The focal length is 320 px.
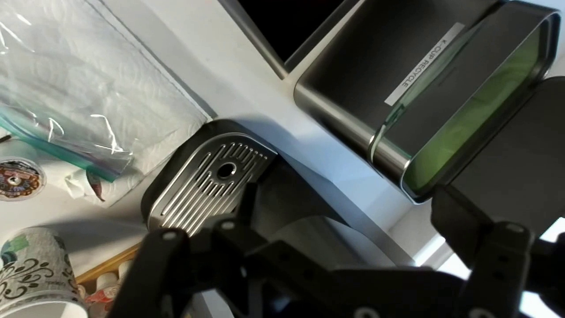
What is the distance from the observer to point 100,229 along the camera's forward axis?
437mm

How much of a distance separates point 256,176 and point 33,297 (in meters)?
0.287

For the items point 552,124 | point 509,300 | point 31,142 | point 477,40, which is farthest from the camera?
point 552,124

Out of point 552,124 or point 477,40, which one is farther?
point 552,124

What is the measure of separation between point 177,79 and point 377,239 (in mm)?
336

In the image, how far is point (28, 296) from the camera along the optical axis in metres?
0.304

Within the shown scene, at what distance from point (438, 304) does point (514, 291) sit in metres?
0.018

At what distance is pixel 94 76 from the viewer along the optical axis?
1.086 feet

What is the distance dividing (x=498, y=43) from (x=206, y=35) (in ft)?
1.028

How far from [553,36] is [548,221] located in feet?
0.676

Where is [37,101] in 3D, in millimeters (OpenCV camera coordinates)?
(-242, -58, 316)

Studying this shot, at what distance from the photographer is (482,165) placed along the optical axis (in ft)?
1.332

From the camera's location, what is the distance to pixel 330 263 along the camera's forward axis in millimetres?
276

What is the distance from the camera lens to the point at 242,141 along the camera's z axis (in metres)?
0.438

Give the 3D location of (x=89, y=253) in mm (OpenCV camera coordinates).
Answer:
(-270, 129, 448)

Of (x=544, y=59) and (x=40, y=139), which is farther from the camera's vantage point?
(x=544, y=59)

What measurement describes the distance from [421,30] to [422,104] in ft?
0.353

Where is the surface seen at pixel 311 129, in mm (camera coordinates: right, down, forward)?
(46, -54, 560)

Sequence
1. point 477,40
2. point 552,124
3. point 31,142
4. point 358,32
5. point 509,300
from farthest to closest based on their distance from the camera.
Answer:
point 358,32 > point 552,124 > point 477,40 > point 31,142 > point 509,300

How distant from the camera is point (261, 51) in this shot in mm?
424

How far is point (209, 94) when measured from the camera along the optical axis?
417 mm

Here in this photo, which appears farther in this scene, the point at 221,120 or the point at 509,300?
the point at 221,120

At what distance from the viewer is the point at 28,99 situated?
1.021 feet
